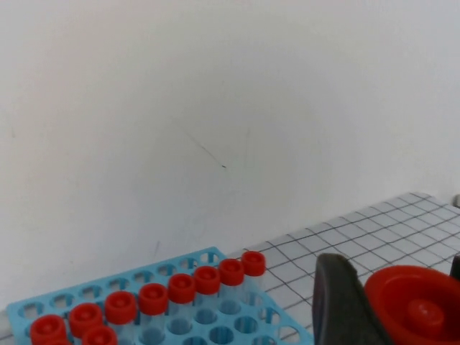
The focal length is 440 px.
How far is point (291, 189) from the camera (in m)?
0.713
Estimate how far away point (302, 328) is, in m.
0.473
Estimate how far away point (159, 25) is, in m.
0.481
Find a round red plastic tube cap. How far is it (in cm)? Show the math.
Position in the image: (231, 267)
Edge pixels: (219, 272), (244, 272)
Apparent size = 244 − 219 = 25 px
Physical size ≈ 2.6 cm
Depth = focal length × physical size / apparent size = 440 × 2.6 / 25 = 45.8 cm
